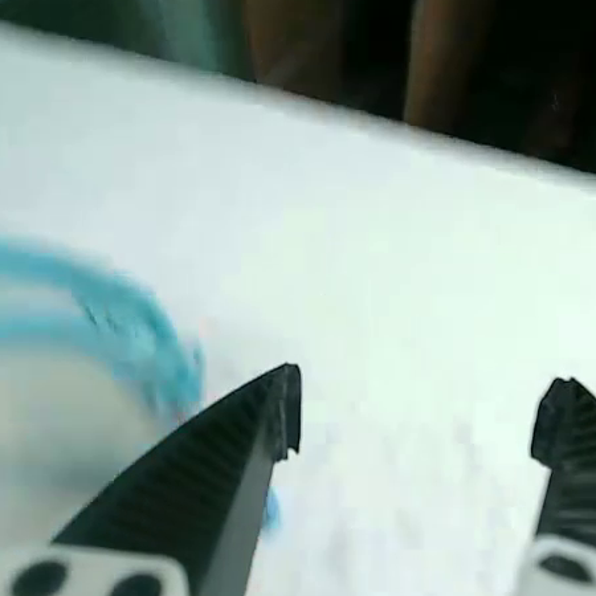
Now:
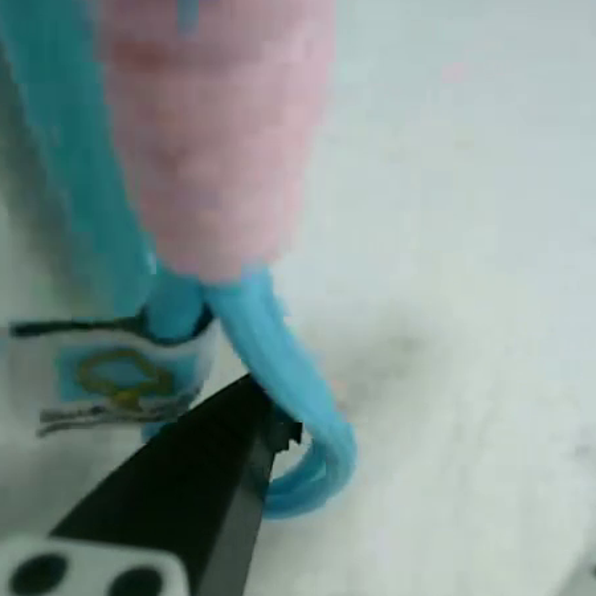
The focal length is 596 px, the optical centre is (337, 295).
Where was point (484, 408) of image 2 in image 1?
[400, 432]
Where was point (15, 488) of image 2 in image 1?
hidden
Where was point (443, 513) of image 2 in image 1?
[388, 495]
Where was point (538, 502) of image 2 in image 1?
[440, 474]
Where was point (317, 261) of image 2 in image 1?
hidden
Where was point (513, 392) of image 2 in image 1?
[415, 418]
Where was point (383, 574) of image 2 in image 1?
[362, 534]
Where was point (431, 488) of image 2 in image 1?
[379, 484]
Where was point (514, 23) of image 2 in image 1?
[374, 182]
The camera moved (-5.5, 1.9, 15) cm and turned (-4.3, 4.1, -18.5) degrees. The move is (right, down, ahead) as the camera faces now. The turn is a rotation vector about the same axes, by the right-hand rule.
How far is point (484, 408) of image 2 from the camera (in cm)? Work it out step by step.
Same point in image 1: (400, 432)
Lens distortion: small
With the camera's turn undone = (400, 432) rotated by (4.3, -4.1, 18.5) degrees = (318, 392)
Shift in x = 318 - 484 = -166 px
Pixels from centre = 318 - 337 = -19 px
Depth = (focal length · move right - pixels from centre · move ahead) / shift = (596 · (-5.5) - (-19) · 15) / (-166) = (-3278 - (-285)) / (-166) = -2993 / (-166) = 18.0 cm
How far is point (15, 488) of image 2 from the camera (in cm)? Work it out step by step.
Same point in image 1: hidden, so can't triangulate
Estimated depth ≈ 14.2 cm
